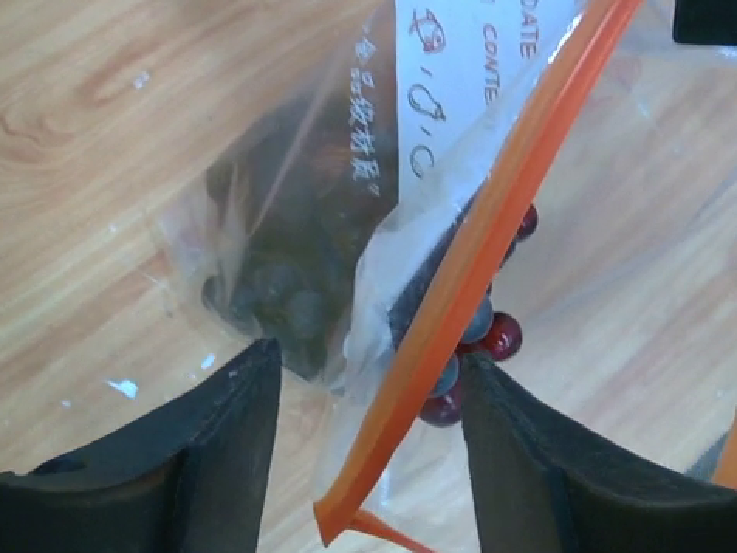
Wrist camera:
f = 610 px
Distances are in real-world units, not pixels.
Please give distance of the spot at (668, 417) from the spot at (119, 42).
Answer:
Looks like 36.7 centimetres.
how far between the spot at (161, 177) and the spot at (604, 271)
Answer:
That's roughly 25.0 centimetres.
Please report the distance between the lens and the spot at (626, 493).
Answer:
Somewhere near 6.5 centimetres.
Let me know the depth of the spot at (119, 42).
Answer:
Close to 32.1 centimetres.
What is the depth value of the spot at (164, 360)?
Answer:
It's 30.4 centimetres away.
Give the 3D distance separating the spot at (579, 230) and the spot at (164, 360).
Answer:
That's roughly 23.9 centimetres.
